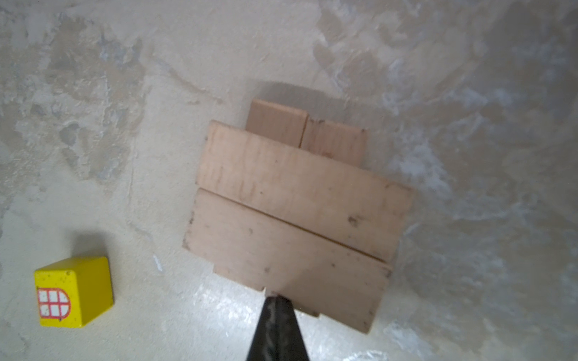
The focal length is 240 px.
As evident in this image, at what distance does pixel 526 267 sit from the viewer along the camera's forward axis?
101 millimetres

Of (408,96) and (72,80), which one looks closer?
(408,96)

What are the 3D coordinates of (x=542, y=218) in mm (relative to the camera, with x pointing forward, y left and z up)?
(99, -99, -14)

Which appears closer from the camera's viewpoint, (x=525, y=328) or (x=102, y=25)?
(x=525, y=328)

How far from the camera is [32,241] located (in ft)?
0.471

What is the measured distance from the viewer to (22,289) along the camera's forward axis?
14.7 centimetres

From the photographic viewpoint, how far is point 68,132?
0.134 metres

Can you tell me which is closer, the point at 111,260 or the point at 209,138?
the point at 209,138

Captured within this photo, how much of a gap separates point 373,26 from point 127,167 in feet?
0.460

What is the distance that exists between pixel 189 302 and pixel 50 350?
10.9cm

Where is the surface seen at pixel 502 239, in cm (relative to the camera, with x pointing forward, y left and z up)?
(10.2, -8.6, -2.2)

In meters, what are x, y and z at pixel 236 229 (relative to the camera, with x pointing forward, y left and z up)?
(0.090, 0.020, -0.017)

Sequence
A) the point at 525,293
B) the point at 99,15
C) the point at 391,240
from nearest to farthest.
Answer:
the point at 391,240
the point at 525,293
the point at 99,15

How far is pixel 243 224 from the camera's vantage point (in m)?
0.090

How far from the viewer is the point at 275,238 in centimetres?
8.8

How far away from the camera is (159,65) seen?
12.2 centimetres

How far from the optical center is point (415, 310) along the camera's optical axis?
0.358 ft

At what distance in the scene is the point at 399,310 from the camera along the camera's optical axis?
110 mm

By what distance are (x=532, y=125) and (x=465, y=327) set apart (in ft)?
0.266

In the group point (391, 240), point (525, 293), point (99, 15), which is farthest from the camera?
point (99, 15)

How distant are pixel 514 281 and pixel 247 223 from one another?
110 mm

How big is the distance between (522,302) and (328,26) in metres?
0.134

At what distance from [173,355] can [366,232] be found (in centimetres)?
12.7
